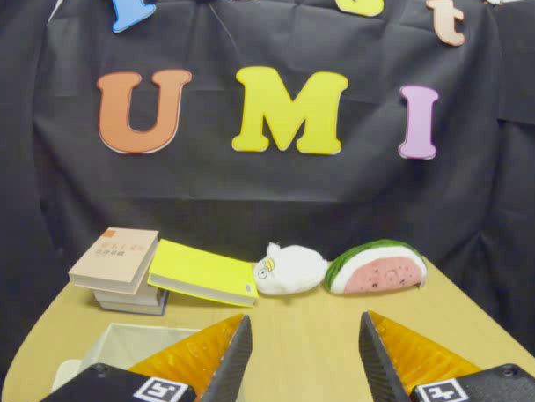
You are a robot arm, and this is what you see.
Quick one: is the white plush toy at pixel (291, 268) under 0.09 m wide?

No.

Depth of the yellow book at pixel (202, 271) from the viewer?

It's 60.5 cm away.

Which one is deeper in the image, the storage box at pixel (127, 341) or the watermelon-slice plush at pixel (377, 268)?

The watermelon-slice plush, it's more distant.

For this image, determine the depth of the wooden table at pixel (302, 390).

I'd estimate 38.2 cm.

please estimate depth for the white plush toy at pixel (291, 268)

About 66.0 cm.

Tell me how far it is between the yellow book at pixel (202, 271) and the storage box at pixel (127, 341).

That's roughly 30.4 cm.

